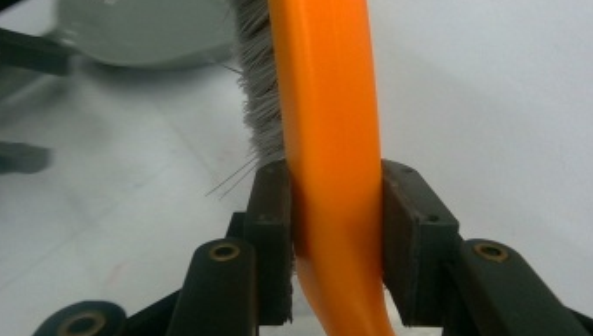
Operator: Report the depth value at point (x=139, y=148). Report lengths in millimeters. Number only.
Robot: 263
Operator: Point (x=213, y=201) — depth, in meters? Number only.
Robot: 0.237
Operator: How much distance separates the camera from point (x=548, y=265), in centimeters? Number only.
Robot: 19.2
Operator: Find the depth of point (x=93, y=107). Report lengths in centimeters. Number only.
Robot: 28.5
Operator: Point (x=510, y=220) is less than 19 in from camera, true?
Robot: Yes.
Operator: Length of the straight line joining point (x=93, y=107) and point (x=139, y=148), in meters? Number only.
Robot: 0.060
